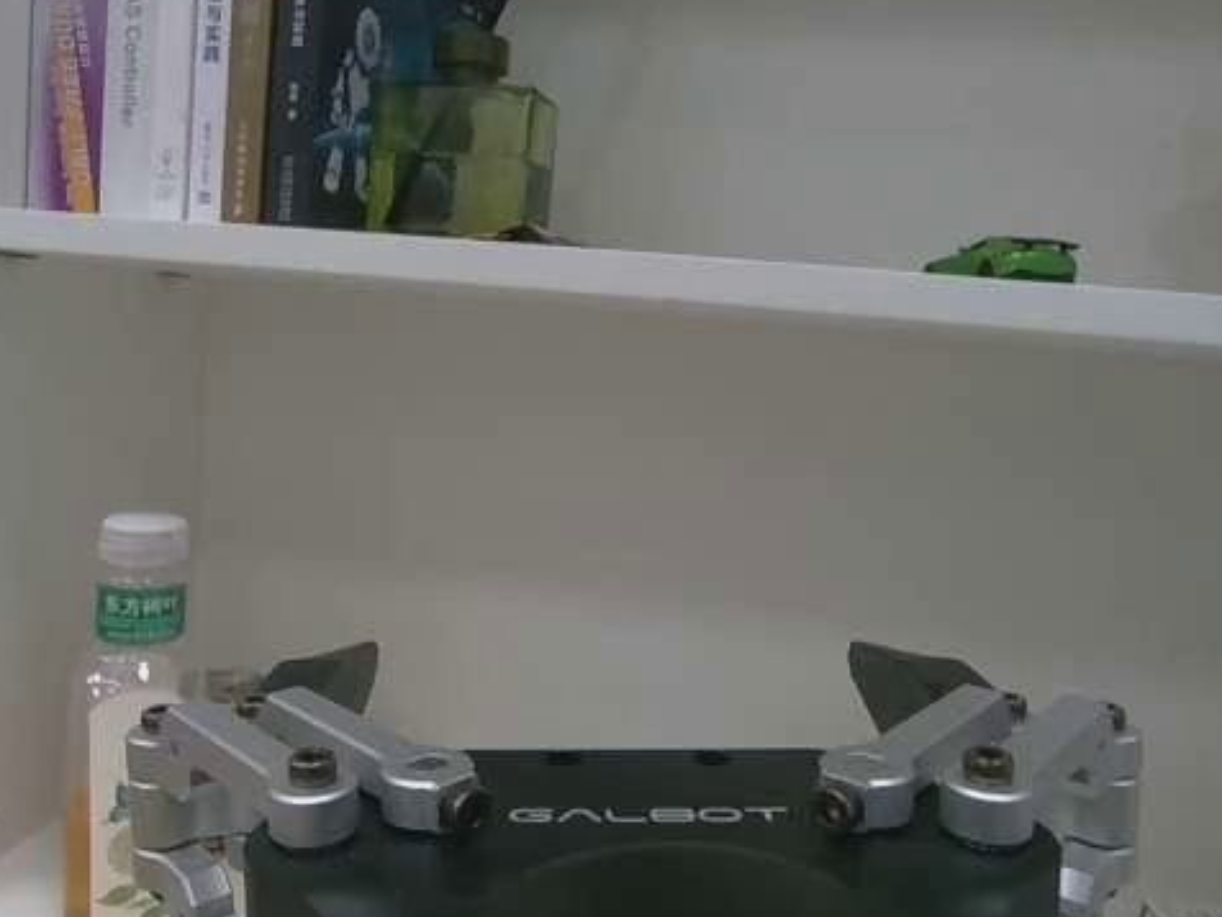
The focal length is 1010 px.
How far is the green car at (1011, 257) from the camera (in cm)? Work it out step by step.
Real size ~ 4.9 cm
Edge pixels: (954, 254), (1075, 262)
Apparent size = sqrt((1075 - 954)**2 + (262 - 254)**2) = 121 px
Depth = focal length * real size / apparent size = 1010 * 4.9 / 121 = 40.9 cm
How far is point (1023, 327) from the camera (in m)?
0.371
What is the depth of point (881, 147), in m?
0.597
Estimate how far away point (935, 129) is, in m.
0.591
